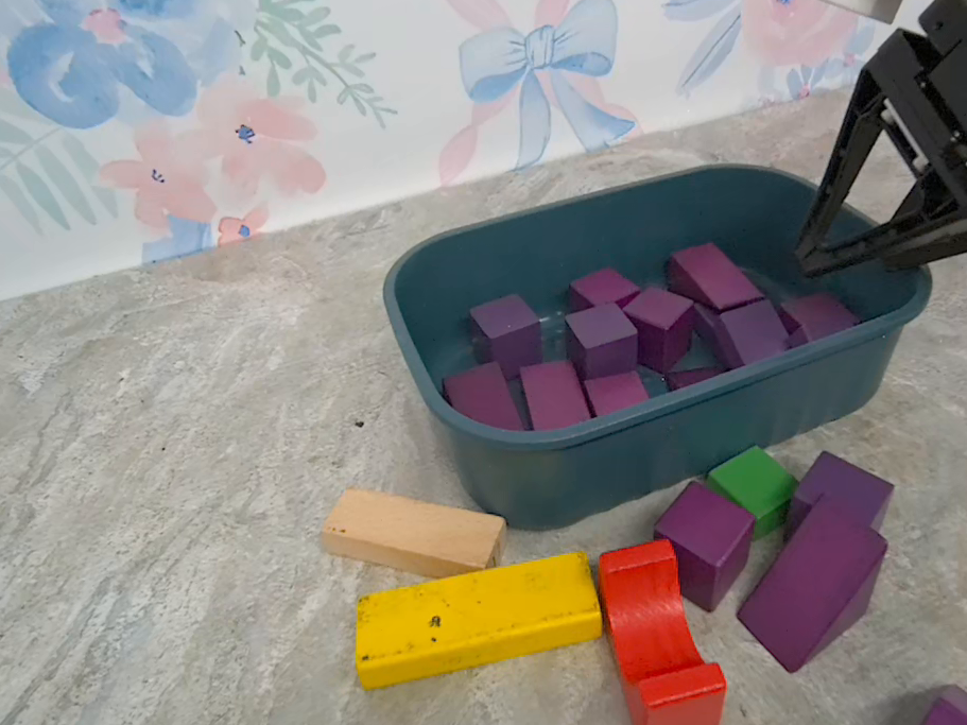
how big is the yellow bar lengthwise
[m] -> 0.089 m
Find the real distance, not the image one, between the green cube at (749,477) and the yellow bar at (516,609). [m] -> 0.114 m
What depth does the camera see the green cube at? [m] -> 0.308 m
